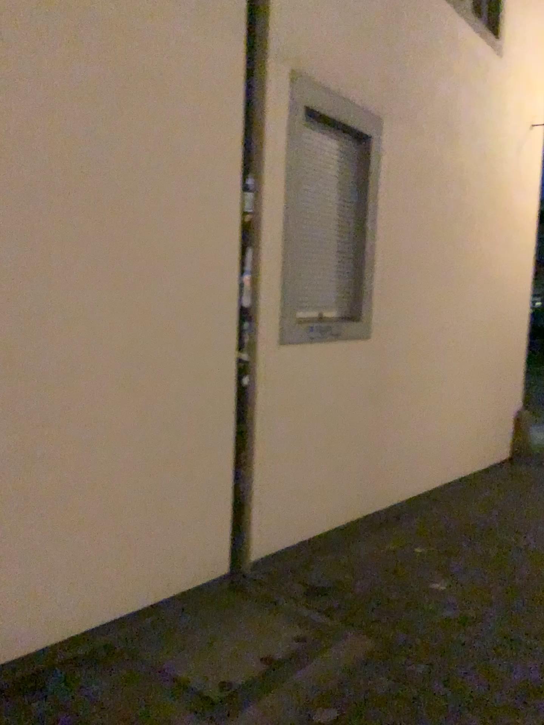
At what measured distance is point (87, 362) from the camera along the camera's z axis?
8.34 ft

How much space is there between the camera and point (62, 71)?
231cm

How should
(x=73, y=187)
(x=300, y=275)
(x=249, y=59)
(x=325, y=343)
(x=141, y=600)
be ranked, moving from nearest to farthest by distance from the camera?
(x=73, y=187) < (x=141, y=600) < (x=249, y=59) < (x=300, y=275) < (x=325, y=343)

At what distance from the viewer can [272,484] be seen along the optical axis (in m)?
3.71

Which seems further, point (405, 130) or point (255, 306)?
point (405, 130)

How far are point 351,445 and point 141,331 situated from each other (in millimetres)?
2233

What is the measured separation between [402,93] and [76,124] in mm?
3084

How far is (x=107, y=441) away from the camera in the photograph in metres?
2.66

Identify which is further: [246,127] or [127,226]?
[246,127]

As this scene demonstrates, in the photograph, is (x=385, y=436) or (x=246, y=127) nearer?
(x=246, y=127)

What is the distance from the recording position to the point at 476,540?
4.48 meters

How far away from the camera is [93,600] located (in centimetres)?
268

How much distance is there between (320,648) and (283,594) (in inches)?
21.8

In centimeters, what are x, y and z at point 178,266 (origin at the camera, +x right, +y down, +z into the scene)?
(-44, -42, 291)

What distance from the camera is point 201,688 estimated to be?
244cm

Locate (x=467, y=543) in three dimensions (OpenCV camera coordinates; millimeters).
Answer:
(1423, 1370, 4398)

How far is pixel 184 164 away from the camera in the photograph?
2879 mm

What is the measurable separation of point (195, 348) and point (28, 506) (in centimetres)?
110

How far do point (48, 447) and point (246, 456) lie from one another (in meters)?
1.32

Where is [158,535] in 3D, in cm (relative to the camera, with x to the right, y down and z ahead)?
(-55, 88, 296)

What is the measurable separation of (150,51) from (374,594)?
299 centimetres

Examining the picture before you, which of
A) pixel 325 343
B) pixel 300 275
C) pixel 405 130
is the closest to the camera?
pixel 300 275

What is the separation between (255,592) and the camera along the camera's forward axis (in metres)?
3.33
